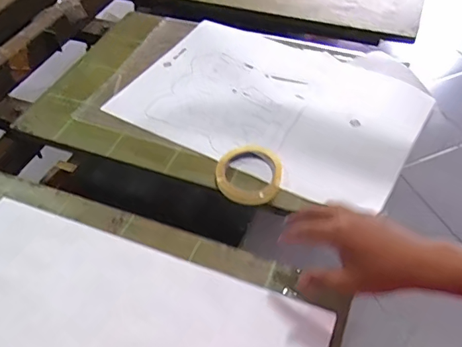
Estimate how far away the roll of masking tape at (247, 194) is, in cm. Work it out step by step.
Edge pixels: (214, 175), (282, 175)
Physical size ≈ 9.8 cm
Apparent size = 282 − 214 = 68 px
Focal length ≈ 460 px
Depth = focal length × physical size ÷ apparent size = 460 × 9.8 ÷ 68 = 66.3 cm
